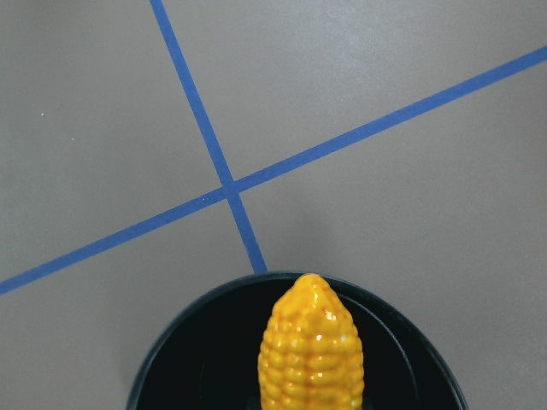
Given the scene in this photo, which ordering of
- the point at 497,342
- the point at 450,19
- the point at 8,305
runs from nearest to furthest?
the point at 497,342
the point at 450,19
the point at 8,305

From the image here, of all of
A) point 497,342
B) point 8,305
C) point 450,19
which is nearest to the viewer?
point 497,342

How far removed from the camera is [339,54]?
313 millimetres

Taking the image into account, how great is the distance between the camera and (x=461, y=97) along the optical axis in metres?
0.292

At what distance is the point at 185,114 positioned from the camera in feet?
1.070

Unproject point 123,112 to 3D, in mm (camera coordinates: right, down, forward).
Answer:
(-128, -78, 336)

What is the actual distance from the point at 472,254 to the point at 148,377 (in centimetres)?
22.2

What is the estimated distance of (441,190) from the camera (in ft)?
0.932

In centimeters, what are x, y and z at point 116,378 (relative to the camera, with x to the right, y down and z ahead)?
(-11.9, 13.3, 29.9)

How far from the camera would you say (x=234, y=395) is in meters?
0.274

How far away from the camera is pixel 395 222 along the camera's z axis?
286 millimetres

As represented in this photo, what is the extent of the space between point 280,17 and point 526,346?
304 mm

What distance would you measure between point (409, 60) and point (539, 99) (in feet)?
0.315

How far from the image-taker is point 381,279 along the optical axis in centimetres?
28.1

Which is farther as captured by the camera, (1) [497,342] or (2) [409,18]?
(2) [409,18]

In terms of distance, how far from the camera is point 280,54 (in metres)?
0.321

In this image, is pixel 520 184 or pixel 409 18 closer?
pixel 520 184

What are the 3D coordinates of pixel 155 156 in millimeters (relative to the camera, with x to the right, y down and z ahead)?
(-97, -39, 324)

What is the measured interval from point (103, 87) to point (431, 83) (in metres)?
0.271

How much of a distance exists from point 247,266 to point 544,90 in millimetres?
252

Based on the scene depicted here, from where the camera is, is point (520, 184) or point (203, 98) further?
point (203, 98)

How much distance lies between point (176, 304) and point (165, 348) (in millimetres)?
89

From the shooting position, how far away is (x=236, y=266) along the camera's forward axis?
0.299 m
